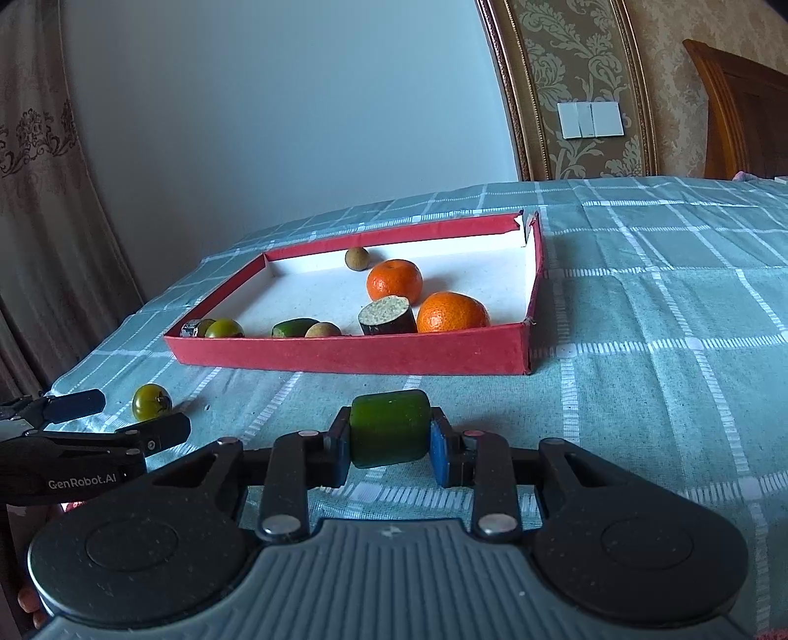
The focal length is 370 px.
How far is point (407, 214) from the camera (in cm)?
56.5
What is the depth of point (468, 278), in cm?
30.7
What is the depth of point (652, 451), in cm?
12.7
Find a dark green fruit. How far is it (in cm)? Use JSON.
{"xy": [389, 425], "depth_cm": 12.6}
